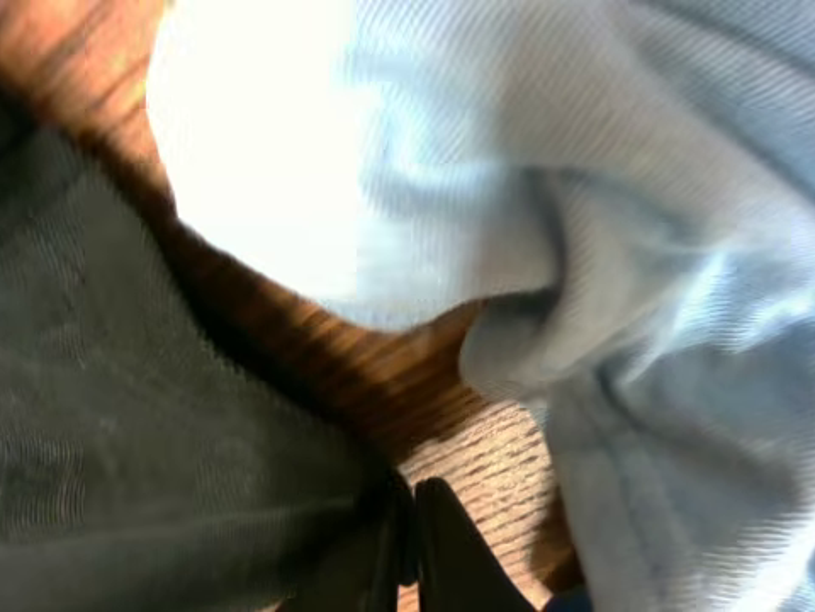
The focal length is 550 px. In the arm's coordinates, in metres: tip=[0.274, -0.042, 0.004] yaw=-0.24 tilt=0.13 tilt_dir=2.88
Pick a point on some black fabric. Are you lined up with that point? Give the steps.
Black fabric: pixel (72, 425)
Where the gripper would land: (415, 452)
Offset right in the image: about -0.068 m
Offset up in the image: about 0.003 m
Image right, in the arm's axes = (cos(yaw), sin(yaw)) = (cos(-0.24), sin(-0.24)) = (0.971, -0.238)
Image up, in the arm's axes = (-sin(yaw), cos(yaw)) = (0.238, 0.971)
Move = offset right * image right + offset up * image up = -0.068 * (0.971, -0.238) + 0.003 * (0.238, 0.971) = (-0.065, 0.019) m
Goal = tip + move = (0.274, -0.042) + (-0.065, 0.019) = (0.209, -0.023) m
Length of the move = sqrt((-0.065)^2 + 0.019^2) = 0.068 m
Lined up (within 0.02 m)? 0.068 >= 0.02, so no
